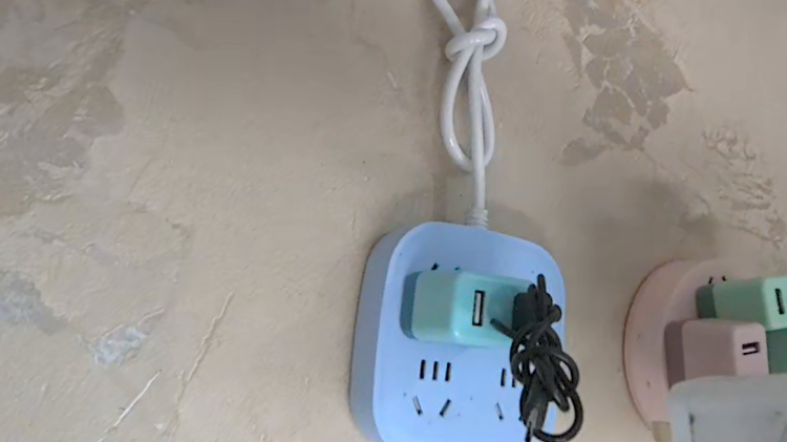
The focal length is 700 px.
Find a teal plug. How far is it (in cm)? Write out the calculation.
Pixel: (458, 304)
Opposite edges: (406, 302), (511, 313)
Size in pixels = sqrt((511 - 406)^2 + (313 - 302)^2) = 106 px
Actual size ≈ 4.6 cm
Depth = focal length * actual size / size in pixels = 700 * 4.6 / 106 = 30.4 cm
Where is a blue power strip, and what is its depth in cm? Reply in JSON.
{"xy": [429, 392], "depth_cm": 31.2}
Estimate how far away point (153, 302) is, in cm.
27.5
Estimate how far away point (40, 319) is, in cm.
25.5
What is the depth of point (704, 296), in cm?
40.0
